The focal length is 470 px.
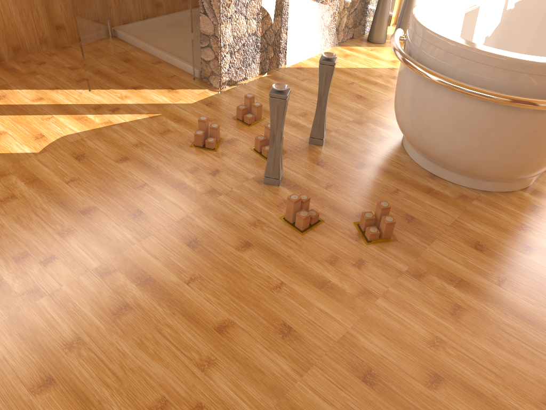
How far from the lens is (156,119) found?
103 inches

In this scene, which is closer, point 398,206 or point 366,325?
point 366,325

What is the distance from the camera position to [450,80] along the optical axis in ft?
6.11

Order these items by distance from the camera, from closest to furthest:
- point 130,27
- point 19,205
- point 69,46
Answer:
point 19,205 < point 69,46 < point 130,27

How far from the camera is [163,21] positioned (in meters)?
3.78

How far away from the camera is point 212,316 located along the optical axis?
161cm

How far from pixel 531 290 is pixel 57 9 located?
10.6 ft

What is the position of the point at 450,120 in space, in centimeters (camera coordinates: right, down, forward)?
(76, -36, 202)

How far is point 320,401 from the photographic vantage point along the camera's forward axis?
140 centimetres

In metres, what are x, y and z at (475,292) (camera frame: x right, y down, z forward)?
(0.76, 0.33, 1.77)

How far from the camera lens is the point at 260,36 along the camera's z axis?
9.66 feet

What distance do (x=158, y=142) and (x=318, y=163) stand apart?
83 cm

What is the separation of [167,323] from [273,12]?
211 centimetres

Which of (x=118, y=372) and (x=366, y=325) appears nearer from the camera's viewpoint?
(x=118, y=372)

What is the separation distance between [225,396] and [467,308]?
0.92m

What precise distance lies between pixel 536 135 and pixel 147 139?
1803 millimetres

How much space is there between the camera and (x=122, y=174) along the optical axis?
86.8 inches

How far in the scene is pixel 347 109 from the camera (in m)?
2.85

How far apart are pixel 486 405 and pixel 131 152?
1845 millimetres

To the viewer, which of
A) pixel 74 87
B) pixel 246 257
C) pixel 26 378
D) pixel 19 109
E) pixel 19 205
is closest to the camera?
pixel 26 378

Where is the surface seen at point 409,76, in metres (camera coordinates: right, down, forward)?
(0.62, -0.58, 2.15)

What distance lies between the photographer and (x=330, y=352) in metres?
1.53

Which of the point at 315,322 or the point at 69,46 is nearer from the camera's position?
the point at 315,322
